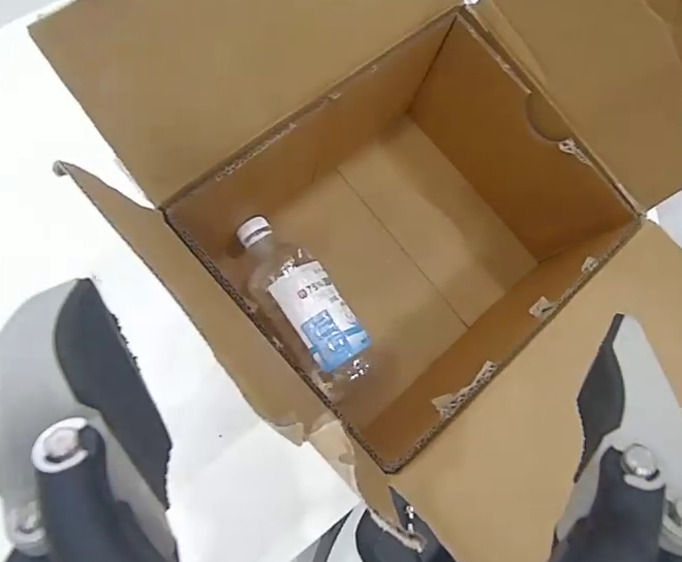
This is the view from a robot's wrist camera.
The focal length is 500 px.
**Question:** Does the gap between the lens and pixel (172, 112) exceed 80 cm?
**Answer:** No.

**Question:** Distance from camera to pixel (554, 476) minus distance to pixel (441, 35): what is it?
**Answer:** -11.9 cm.

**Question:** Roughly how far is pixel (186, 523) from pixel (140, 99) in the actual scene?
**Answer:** 35.0 cm.

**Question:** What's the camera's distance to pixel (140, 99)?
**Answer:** 30.6 cm.

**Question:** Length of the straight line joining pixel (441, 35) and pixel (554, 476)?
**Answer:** 36.2 cm.

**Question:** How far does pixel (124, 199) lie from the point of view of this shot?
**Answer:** 27.0 cm.

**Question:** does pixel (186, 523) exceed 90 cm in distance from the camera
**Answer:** No.

